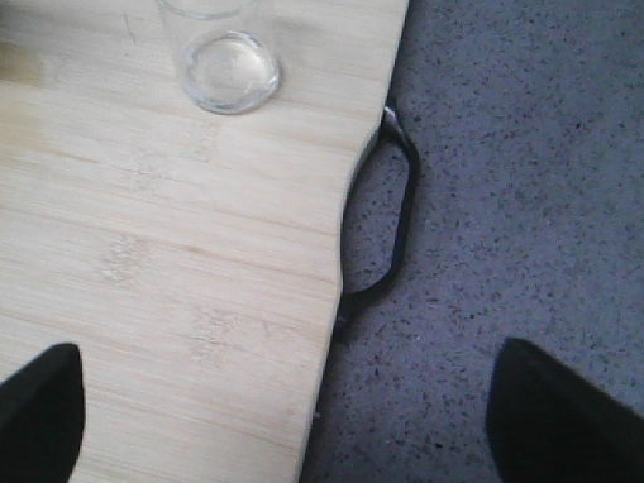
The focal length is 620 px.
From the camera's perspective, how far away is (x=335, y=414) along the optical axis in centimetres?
23.0

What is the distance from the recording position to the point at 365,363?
0.238 metres

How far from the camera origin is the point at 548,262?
259 millimetres

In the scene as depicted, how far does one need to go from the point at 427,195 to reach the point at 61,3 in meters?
0.195

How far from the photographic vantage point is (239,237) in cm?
23.9

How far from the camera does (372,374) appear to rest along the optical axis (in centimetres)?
23.6

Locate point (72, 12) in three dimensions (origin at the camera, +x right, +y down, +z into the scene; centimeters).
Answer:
(-11.8, -10.9, 28.7)

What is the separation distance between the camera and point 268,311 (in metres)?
0.226

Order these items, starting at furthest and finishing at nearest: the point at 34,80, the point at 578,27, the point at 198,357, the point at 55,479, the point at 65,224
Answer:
the point at 578,27 > the point at 34,80 > the point at 65,224 > the point at 198,357 > the point at 55,479

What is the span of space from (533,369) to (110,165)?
199 millimetres

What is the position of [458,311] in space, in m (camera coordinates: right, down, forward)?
(0.054, 0.028, 0.248)

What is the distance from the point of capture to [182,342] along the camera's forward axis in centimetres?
22.0

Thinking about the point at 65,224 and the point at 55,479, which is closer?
the point at 55,479

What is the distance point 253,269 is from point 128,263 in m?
0.047

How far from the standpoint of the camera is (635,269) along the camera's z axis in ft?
0.850

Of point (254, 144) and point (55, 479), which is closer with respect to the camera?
point (55, 479)

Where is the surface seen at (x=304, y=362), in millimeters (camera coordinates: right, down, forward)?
(-6, 42, 218)

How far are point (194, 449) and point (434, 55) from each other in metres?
0.213

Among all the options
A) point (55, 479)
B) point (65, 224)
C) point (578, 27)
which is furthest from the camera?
point (578, 27)

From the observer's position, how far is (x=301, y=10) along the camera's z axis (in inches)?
11.47

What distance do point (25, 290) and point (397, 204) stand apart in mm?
151
